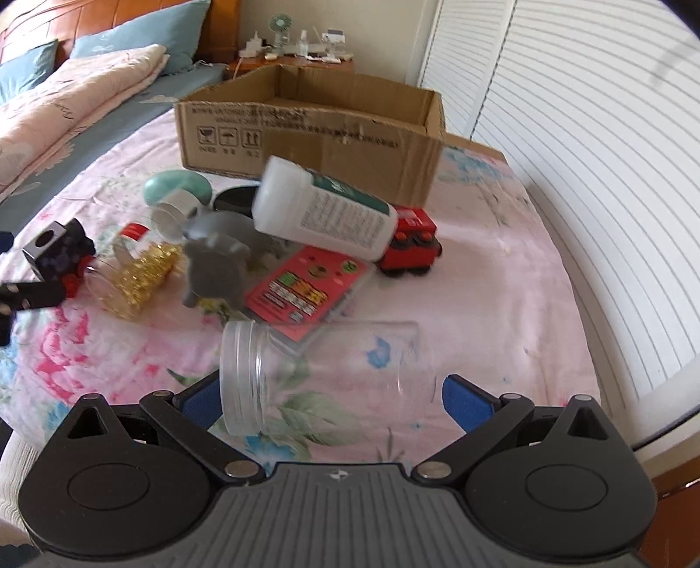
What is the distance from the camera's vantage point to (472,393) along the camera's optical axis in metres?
0.10

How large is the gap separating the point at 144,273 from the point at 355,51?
61.11 inches

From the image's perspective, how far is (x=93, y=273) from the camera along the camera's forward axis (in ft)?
0.50

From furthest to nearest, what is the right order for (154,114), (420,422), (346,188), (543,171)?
1. (154,114)
2. (543,171)
3. (346,188)
4. (420,422)

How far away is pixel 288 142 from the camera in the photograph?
0.26 meters

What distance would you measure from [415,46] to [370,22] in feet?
0.78

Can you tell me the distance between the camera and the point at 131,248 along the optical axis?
0.550 feet

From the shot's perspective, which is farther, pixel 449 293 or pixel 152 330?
pixel 449 293

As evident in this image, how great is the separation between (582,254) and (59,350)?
607 millimetres

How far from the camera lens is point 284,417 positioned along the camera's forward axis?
15.8 cm

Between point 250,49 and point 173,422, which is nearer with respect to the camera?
point 173,422

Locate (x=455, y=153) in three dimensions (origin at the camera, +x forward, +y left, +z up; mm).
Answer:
(407, -166, 207)

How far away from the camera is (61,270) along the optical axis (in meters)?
0.17

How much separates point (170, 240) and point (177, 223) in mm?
22

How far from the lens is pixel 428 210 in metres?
0.30

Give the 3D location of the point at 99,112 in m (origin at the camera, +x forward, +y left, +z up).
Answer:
(0.613, 0.668, 0.526)

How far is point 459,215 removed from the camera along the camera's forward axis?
301mm

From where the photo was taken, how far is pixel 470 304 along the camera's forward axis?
0.23 metres

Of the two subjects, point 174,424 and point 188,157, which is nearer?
point 174,424

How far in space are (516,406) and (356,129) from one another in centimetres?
23.4

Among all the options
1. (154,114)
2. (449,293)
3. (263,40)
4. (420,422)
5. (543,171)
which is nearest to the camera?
(420,422)

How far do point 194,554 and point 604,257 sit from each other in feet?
1.66

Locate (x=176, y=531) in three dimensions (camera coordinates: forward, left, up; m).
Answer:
(0.037, 0.025, -0.036)
